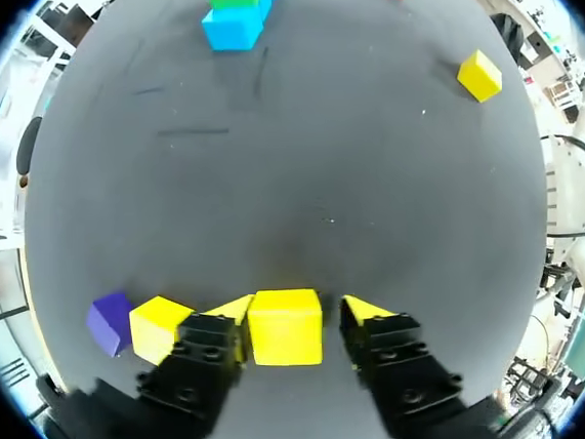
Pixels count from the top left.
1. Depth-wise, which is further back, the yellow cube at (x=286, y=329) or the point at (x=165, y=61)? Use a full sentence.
Of the pair the yellow cube at (x=286, y=329) and the point at (x=165, y=61), the one farther out is the point at (x=165, y=61).
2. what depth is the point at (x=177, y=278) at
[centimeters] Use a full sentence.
From the viewpoint of this photo, the point at (x=177, y=278) is 11 cm away.
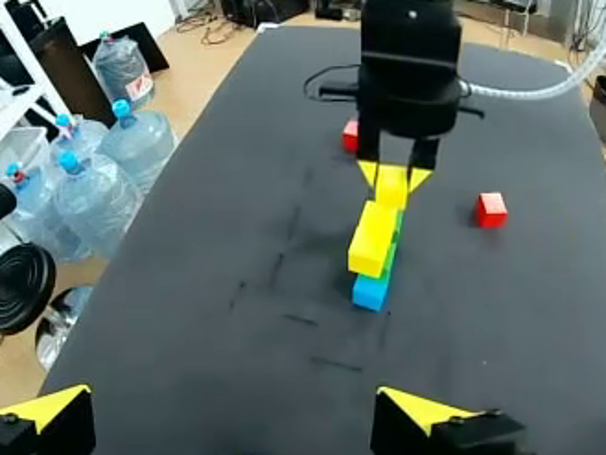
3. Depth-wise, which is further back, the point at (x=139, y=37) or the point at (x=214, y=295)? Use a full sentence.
Of the pair the point at (x=139, y=37) and the point at (x=214, y=295), the one farther out is the point at (x=139, y=37).
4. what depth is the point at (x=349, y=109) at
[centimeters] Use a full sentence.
From the viewpoint of this photo, the point at (x=349, y=109) is 59 cm away.
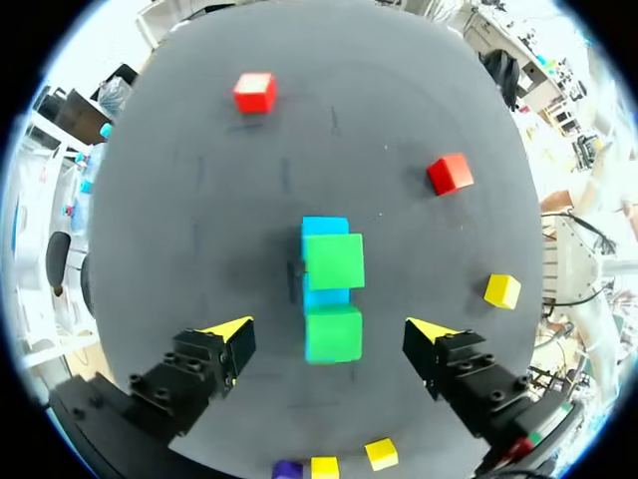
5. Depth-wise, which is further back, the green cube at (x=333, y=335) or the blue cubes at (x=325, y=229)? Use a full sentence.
Of the pair the green cube at (x=333, y=335) and the blue cubes at (x=325, y=229), the one farther out is the blue cubes.
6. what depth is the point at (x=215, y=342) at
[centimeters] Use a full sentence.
From the viewpoint of this photo, the point at (x=215, y=342) is 7 cm away.
